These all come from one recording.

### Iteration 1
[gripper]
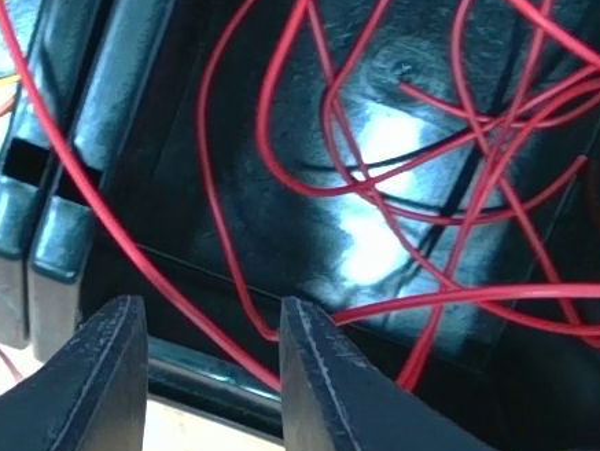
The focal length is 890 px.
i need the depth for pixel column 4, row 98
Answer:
approx. 21.2 cm
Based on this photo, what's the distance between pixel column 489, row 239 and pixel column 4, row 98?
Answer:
approx. 12.5 cm
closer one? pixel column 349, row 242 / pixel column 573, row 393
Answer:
pixel column 573, row 393
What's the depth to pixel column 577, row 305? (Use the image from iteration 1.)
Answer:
approx. 19.5 cm
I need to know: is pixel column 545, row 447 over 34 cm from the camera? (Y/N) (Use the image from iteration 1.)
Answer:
N

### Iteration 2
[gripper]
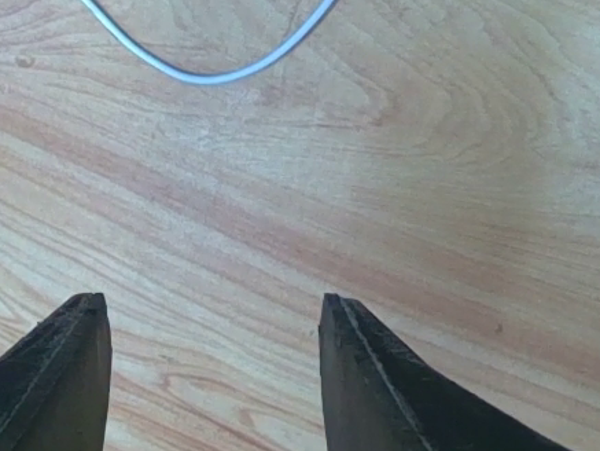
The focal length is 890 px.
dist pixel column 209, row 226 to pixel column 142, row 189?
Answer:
approx. 2.1 cm
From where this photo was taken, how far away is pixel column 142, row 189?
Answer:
approx. 23.2 cm
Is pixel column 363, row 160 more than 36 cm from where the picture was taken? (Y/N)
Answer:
N
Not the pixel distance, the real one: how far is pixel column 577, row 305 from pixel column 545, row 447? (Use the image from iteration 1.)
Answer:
approx. 3.1 cm
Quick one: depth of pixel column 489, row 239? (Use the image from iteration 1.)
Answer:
approx. 22.4 cm
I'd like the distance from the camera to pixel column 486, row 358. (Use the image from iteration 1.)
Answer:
approx. 22.8 cm
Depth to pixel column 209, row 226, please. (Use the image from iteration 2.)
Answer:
approx. 23.0 cm
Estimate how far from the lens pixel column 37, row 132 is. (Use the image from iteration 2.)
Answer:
approx. 23.5 cm
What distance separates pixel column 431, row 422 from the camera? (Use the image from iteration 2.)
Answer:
approx. 9.1 cm
